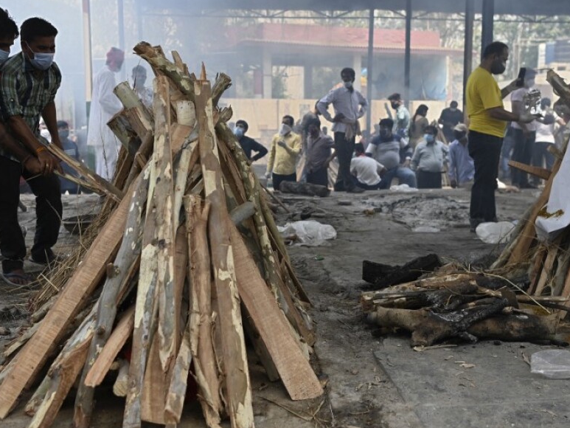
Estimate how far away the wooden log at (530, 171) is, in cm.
543.4
